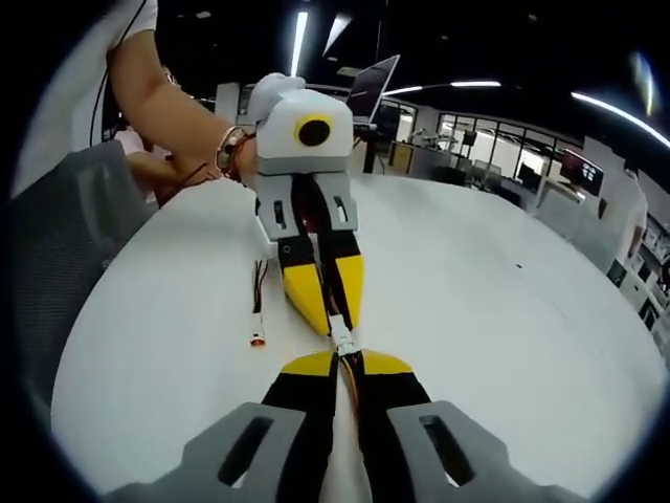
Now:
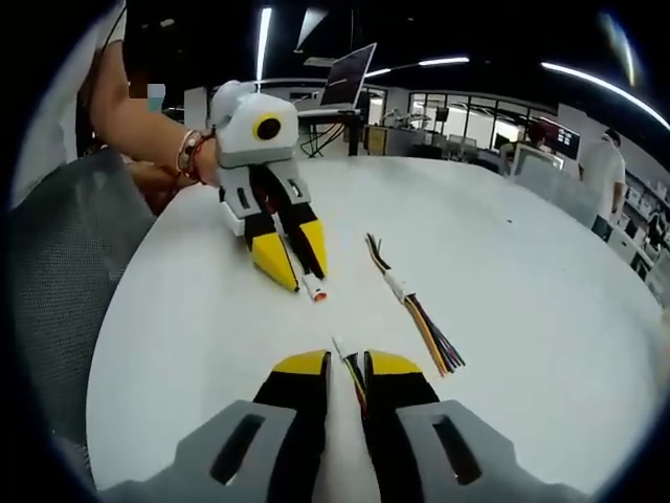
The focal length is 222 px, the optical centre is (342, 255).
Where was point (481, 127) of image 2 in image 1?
[507, 155]
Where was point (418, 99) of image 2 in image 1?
[447, 120]
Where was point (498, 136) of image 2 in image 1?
[523, 166]
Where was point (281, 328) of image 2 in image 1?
[212, 366]
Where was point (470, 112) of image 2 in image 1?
[498, 139]
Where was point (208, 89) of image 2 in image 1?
[241, 85]
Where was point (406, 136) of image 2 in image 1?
[432, 157]
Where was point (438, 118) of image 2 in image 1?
[465, 142]
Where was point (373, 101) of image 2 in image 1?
[403, 117]
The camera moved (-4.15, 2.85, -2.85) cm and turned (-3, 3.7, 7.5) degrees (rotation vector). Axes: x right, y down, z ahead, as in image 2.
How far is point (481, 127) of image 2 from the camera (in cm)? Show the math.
Match in image 1: (507, 155)
Lens distortion: too large to triangulate
Depth by eye: about 415.3 cm
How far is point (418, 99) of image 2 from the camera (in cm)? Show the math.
Match in image 1: (447, 120)
Lens distortion: too large to triangulate
Depth by eye: about 517.5 cm
